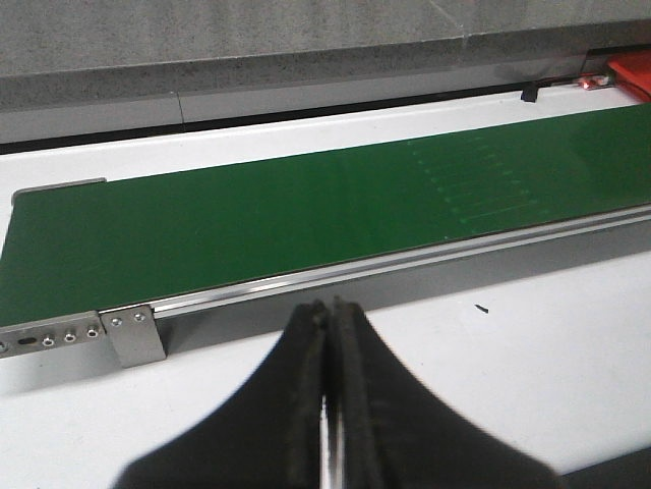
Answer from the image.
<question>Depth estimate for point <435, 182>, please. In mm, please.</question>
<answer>Somewhere near 464 millimeters.</answer>
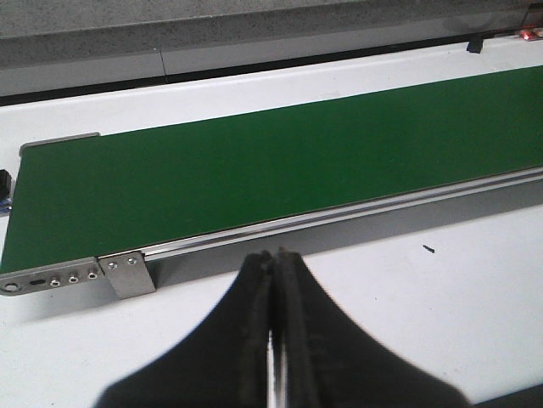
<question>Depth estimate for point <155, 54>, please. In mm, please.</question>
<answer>Somewhere near 575 millimeters.</answer>
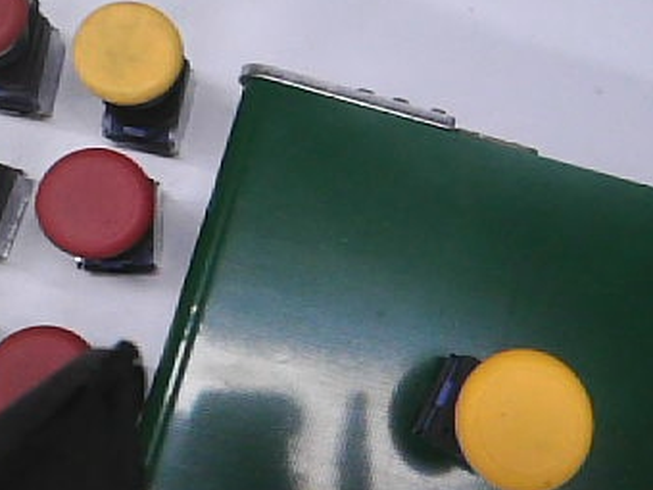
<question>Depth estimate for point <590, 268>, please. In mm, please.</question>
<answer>Somewhere near 336 millimeters.</answer>
